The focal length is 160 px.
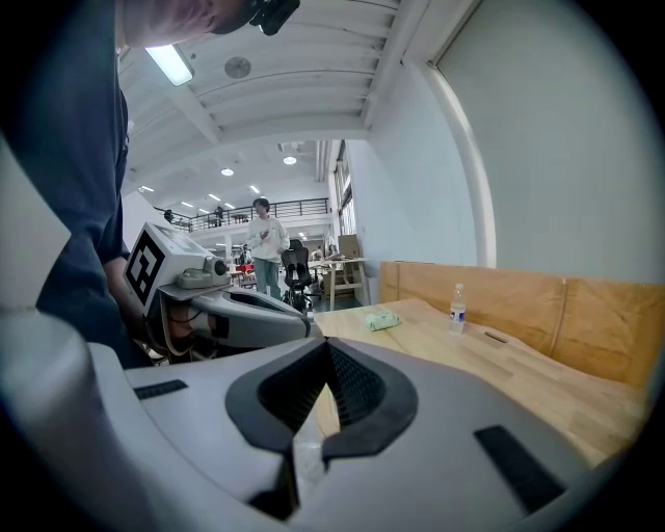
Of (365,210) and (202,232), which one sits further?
(202,232)

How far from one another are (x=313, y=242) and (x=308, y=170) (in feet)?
7.291

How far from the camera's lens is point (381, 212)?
1866mm

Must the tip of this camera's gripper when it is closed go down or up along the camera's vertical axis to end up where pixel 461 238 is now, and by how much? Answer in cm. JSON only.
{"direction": "up", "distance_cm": 19.3}

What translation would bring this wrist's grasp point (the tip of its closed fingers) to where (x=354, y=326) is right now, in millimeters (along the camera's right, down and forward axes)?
(131, 300, 714)

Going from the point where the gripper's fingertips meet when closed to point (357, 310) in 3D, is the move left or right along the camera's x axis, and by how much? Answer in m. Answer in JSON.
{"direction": "right", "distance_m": 0.186}

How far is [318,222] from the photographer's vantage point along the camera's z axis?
4.602m

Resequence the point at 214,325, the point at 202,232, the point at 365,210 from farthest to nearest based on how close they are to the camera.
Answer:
1. the point at 202,232
2. the point at 365,210
3. the point at 214,325

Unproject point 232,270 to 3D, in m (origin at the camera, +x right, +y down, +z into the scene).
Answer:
(-2.132, 0.174, 3.022)

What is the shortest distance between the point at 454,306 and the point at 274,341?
753mm

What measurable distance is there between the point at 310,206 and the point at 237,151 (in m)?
2.943

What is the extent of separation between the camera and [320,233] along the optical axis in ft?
15.564

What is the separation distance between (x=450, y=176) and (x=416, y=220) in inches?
19.00

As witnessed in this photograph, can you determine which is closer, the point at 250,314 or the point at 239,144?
the point at 250,314

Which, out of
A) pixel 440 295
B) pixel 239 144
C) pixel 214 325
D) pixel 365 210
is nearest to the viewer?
pixel 214 325

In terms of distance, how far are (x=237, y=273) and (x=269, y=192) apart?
2.677 metres

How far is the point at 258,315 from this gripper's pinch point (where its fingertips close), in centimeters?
5.0

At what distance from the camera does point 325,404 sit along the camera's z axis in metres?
0.368

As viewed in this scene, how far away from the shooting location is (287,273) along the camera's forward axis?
8.828 feet

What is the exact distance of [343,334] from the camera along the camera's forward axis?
749 millimetres

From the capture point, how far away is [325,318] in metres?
0.973

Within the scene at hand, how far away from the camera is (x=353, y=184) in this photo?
2.986 metres

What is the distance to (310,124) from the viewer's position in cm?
169.0

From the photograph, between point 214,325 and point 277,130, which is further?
point 277,130

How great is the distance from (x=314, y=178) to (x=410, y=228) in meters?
4.128

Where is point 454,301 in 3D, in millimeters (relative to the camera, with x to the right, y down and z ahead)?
(539, 173, 579)

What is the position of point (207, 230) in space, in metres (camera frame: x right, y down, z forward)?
(-4.010, -1.041, 4.219)
